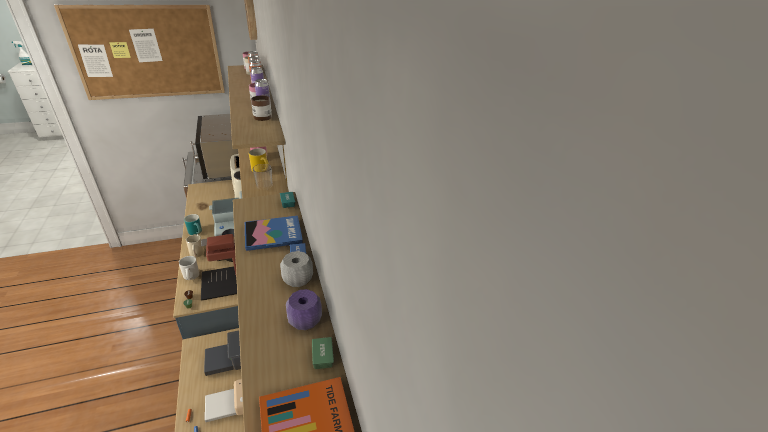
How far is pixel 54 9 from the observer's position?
2592 mm

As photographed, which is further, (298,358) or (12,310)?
(12,310)

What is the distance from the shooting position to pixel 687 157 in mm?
128

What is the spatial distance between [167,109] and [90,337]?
1.686 meters

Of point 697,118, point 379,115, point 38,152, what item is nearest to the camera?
point 697,118

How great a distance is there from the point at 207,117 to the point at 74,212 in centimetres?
197.3

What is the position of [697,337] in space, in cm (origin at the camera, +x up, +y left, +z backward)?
(-3.9, -10.0, -13.3)

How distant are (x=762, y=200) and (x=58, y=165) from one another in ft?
19.492

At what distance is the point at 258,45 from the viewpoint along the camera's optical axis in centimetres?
267.1

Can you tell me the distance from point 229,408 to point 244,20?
2537 millimetres

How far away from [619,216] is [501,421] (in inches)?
6.77

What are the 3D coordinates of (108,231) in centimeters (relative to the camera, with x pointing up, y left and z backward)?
(-13.0, 230.8, -348.5)

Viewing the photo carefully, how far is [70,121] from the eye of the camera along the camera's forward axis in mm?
2938

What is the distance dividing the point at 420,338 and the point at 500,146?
0.766 feet

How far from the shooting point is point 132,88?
9.690ft

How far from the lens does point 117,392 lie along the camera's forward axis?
2499 millimetres

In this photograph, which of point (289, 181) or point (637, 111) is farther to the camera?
point (289, 181)

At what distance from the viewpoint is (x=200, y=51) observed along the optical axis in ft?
9.698

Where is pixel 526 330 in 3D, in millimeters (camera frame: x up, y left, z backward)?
(-62, -77, -225)

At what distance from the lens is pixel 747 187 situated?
11.3 cm

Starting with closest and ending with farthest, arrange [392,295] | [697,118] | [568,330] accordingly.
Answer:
[697,118]
[568,330]
[392,295]

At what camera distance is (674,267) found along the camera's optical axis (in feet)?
0.450

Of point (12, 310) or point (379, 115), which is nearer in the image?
point (379, 115)
